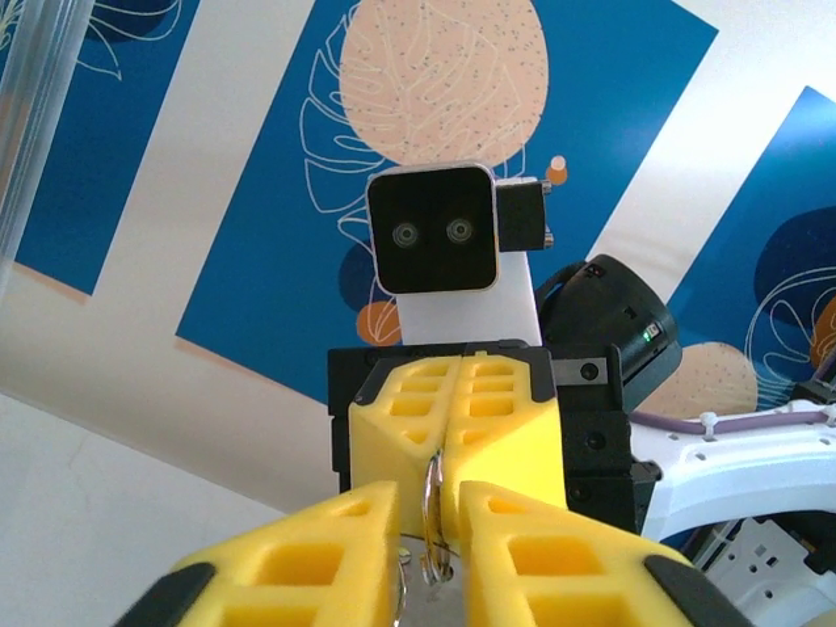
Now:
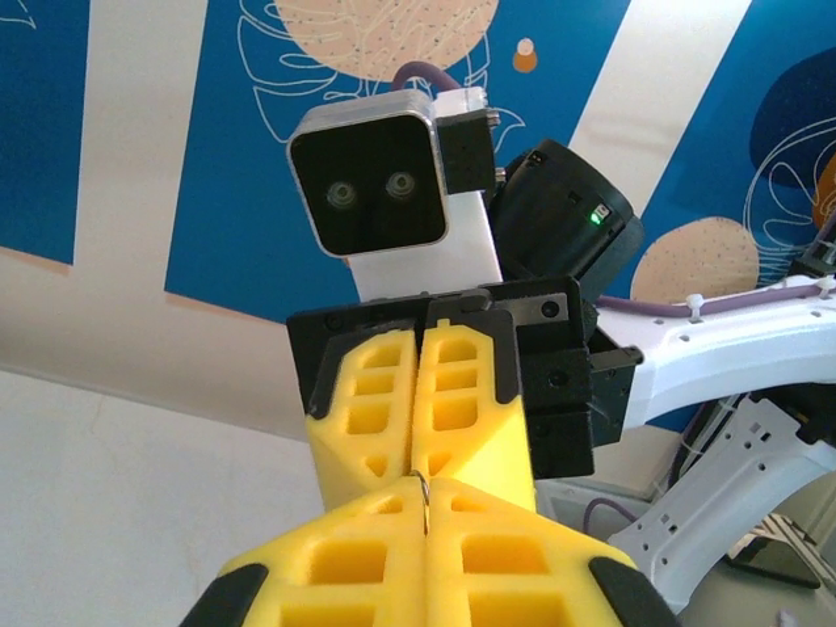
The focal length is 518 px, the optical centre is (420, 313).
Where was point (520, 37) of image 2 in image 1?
[554, 154]
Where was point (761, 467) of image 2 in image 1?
[768, 594]
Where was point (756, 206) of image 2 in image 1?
[757, 338]
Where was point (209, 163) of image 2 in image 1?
[248, 220]
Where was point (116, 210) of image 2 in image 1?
[148, 250]
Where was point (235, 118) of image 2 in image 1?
[282, 184]
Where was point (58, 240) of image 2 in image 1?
[83, 270]
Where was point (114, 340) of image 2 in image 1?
[112, 377]
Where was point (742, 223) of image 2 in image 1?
[743, 352]
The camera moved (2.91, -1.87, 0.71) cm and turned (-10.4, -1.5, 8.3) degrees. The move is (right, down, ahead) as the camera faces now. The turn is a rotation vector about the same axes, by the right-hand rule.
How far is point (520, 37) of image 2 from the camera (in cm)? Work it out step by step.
Same point in image 1: (554, 154)
Lens distortion: small
Without the rotation = (554, 154) rotated by (10.4, 1.5, -8.3) degrees = (546, 21)
Parallax in x = 546 - 520 = 26 px
Pixels from centre = 546 - 420 = 126 px
Depth = (focal length · move right - pixels from centre · move ahead) / parallax = (518 · 2.91 - 126 · 0.71) / 26 = (1507.38 - 89.46) / 26 = 1417.92 / 26 = 54.5 cm
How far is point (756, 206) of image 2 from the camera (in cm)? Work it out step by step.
Same point in image 1: (757, 338)
Lens distortion: small
Without the rotation = (757, 338) rotated by (10.4, 1.5, -8.3) degrees = (776, 192)
Parallax in x = 776 - 756 = 20 px
Pixels from centre = 776 - 420 = 356 px
Depth = (focal length · move right - pixels from centre · move ahead) / parallax = (518 · 2.91 - 356 · 0.71) / 20 = (1507.38 - 252.76) / 20 = 1254.62 / 20 = 62.7 cm
